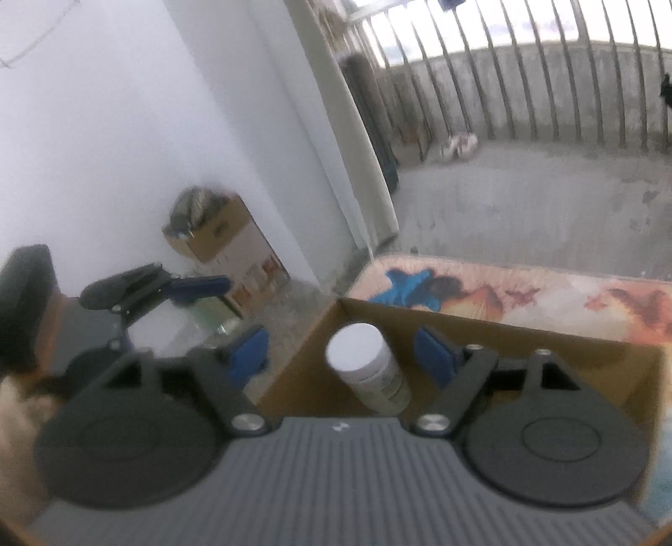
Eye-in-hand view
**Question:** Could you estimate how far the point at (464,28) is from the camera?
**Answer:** 137.4 cm.

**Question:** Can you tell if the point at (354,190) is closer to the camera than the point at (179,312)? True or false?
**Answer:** True.

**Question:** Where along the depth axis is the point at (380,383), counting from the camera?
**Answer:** 25.8 cm.

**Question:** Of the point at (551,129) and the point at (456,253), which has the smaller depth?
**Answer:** The point at (456,253).

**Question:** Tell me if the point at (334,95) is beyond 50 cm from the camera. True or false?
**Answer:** True.

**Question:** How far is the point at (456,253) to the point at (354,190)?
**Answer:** 46.9 cm.

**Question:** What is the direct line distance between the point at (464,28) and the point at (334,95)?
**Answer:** 115.6 cm.

